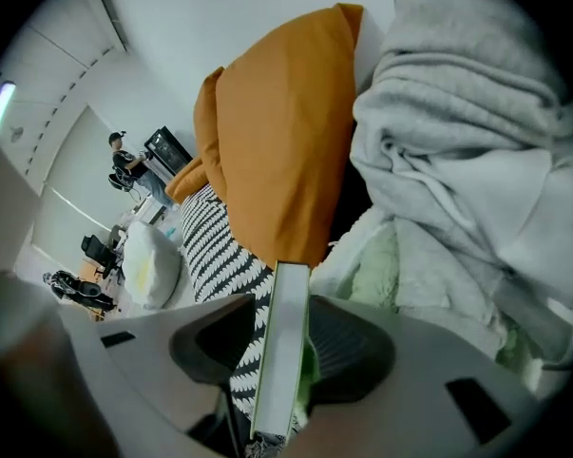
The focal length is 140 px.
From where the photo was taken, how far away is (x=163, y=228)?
6.248 feet

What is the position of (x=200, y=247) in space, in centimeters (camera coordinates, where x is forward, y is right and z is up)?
(62.4, -41.1, -8.9)

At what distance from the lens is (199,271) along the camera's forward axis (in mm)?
550

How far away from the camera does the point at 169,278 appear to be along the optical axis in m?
1.049

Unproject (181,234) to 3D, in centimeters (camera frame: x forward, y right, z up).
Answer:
(156.1, -132.8, -6.5)

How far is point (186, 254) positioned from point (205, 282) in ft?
0.954

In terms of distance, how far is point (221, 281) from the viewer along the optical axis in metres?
0.467

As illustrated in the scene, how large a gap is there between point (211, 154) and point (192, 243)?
1.561ft

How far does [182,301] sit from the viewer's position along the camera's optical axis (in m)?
1.019

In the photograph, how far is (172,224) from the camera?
1.813 m

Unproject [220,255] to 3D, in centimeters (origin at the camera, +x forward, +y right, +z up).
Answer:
(53.6, -26.1, -10.4)

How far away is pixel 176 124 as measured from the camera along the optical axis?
5.700 ft

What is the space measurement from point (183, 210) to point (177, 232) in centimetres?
99.0

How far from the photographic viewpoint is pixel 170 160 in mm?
1674

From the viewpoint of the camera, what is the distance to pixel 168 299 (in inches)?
42.35

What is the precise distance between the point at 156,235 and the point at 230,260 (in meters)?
1.164

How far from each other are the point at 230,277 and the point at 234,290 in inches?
1.94
